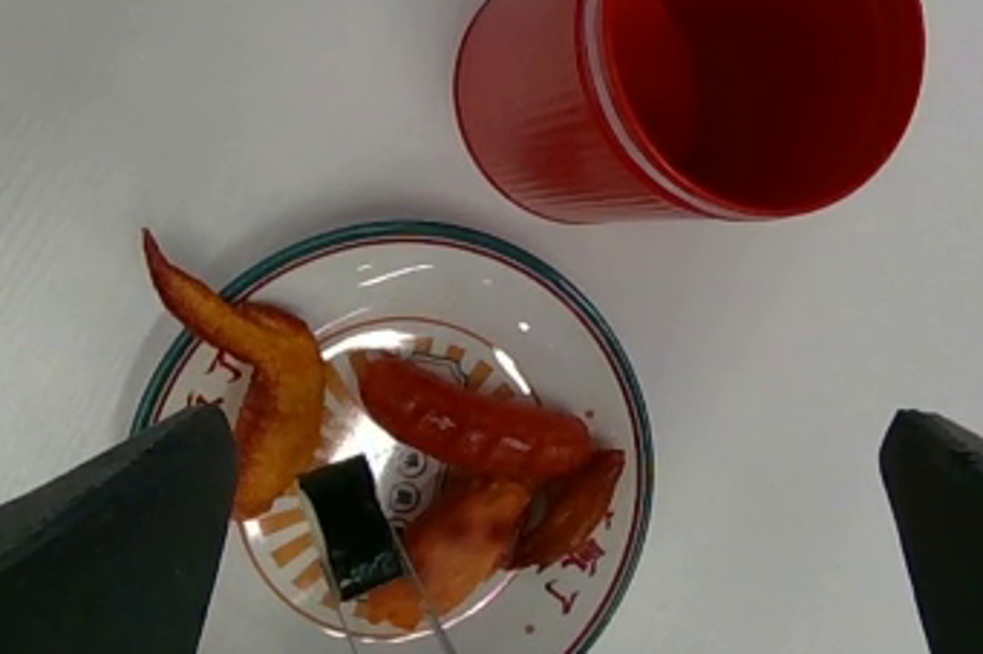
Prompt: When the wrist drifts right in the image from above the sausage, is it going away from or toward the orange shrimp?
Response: away from

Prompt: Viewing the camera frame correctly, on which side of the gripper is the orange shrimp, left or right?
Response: left

